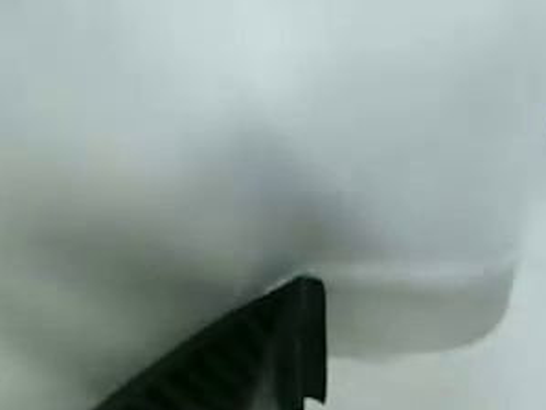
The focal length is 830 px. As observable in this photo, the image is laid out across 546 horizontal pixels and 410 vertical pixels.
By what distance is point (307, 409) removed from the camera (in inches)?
7.80

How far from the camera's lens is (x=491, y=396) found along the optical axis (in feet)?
0.620

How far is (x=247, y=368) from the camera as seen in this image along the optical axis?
112 millimetres

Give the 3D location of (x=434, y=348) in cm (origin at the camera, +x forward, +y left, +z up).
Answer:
(18.5, -3.7, -3.3)

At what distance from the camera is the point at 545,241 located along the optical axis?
17.2 cm

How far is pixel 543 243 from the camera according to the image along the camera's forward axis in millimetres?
172

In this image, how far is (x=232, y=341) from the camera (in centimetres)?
11.8

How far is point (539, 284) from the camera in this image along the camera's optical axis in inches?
6.94

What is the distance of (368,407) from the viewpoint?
0.640 ft

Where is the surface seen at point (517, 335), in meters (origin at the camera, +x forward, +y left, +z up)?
(0.182, -0.055, -0.029)

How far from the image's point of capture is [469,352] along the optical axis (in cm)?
18.6

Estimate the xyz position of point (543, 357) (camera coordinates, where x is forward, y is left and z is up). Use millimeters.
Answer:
(183, -61, -35)
